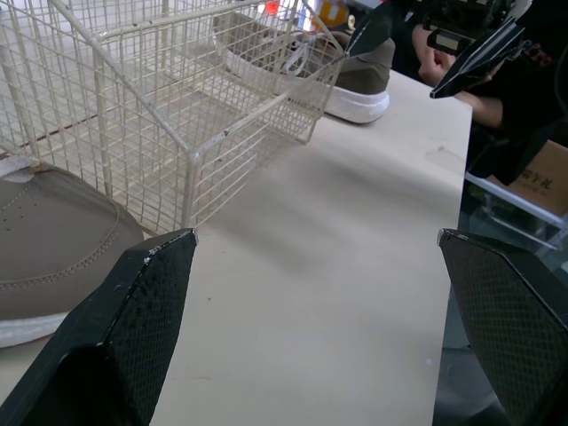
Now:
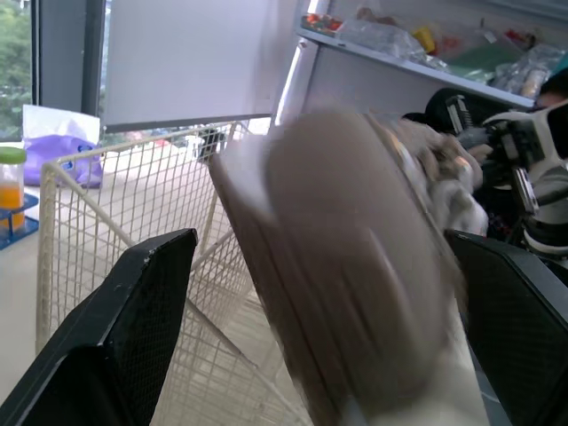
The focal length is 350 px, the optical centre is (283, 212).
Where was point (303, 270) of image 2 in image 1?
moved
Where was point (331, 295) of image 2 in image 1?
moved
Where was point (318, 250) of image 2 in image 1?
moved
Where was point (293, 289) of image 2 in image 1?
moved
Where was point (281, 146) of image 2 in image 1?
moved
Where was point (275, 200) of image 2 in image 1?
moved
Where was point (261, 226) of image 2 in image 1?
moved
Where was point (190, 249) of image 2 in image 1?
on the gripper
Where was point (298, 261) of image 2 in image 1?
moved
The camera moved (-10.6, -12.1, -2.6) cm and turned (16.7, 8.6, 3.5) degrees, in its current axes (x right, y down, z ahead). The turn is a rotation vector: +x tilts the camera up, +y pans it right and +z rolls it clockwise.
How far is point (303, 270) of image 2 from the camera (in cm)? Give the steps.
Match in image 1: it moved, so can't triangulate
Estimated depth ≈ 7.5 cm
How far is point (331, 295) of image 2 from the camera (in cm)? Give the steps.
Match in image 1: it moved, so can't triangulate
Estimated depth ≈ 7.3 cm
